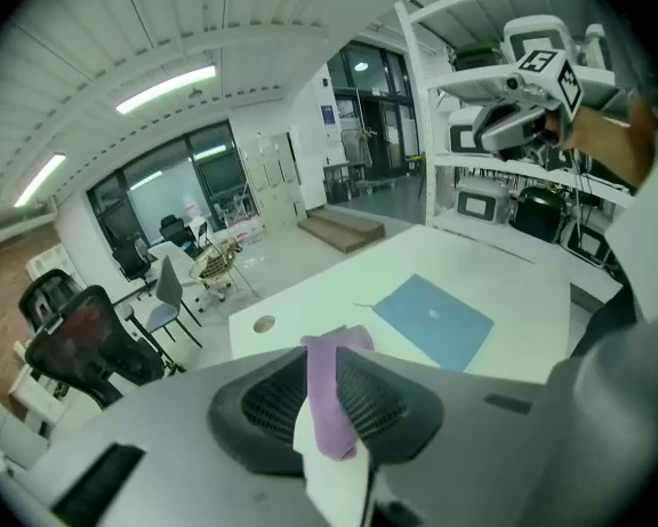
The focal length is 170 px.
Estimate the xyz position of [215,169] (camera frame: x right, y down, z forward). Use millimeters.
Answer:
(-2340, -1971, 2900)

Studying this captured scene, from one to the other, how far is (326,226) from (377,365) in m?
2.89

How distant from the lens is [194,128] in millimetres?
2297

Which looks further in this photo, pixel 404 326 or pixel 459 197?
pixel 459 197

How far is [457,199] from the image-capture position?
0.91 metres

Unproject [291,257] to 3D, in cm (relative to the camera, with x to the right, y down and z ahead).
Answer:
(-53.1, -8.3, 241.8)

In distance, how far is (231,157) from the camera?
293.5cm

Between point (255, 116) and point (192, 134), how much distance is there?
4.416ft

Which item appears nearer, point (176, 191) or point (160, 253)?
point (160, 253)

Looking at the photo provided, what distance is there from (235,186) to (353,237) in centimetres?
280.8

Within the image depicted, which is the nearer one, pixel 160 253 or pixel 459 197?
pixel 459 197

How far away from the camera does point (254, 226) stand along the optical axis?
333.4 cm

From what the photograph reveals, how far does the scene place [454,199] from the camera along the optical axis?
3.086ft

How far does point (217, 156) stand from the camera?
2802 mm

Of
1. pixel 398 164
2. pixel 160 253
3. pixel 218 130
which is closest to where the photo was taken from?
pixel 160 253

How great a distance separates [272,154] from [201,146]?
1587 mm

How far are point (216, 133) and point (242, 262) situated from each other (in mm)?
2797

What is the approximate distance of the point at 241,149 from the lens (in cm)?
249.8

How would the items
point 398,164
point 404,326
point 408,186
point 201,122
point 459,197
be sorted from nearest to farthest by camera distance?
point 404,326 < point 459,197 < point 201,122 < point 408,186 < point 398,164

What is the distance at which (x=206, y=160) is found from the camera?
2.73 metres

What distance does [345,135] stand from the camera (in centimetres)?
373.8

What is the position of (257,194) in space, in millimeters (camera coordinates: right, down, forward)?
(-1329, -1297, 2949)

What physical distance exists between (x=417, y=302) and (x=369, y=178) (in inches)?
189.64
